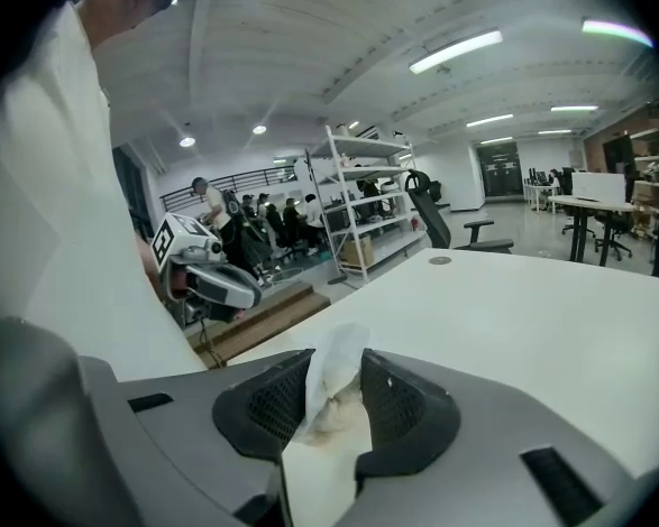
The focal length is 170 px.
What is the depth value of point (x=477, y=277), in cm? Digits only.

27.0

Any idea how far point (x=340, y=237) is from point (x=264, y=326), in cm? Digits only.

172.0

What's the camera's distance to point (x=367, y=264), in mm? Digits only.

2211

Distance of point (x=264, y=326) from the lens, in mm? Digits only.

1628

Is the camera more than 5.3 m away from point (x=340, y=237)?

No

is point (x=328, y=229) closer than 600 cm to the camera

Yes

